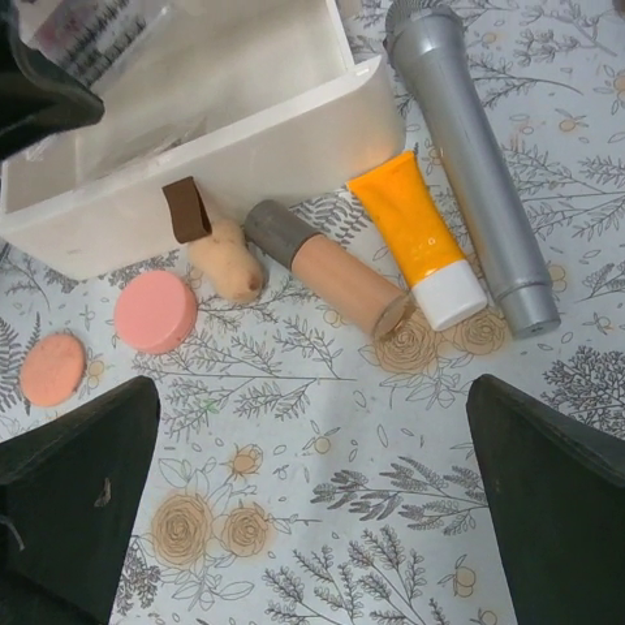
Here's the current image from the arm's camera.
(1) Rotating the picture 90 degrees counterclockwise, which would sit farther left, the silver-grey tube near x=472, y=156 or the beige sponge?
Solution: the silver-grey tube
(2) If the image were wrongly displayed as its mirror image, which way would one look from the beige sponge to find the orange tube near x=417, y=235, right or left?
Solution: left
(3) From this camera angle, which side of the orange tube near x=417, y=235 should you search to find the beige sponge: left or right?
Solution: left
